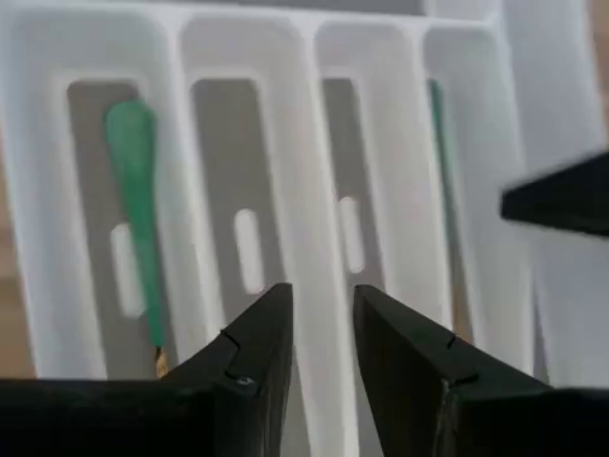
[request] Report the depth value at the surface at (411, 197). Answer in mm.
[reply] 227 millimeters from the camera.
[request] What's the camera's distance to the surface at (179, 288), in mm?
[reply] The camera is 188 millimeters from the surface at (179, 288).
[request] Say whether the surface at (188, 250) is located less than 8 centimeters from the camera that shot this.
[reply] no
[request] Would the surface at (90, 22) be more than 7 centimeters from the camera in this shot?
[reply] yes
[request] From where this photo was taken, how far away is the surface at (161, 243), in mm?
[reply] Close to 191 millimeters.
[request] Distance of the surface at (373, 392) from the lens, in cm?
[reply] About 8.6 centimeters from the camera.
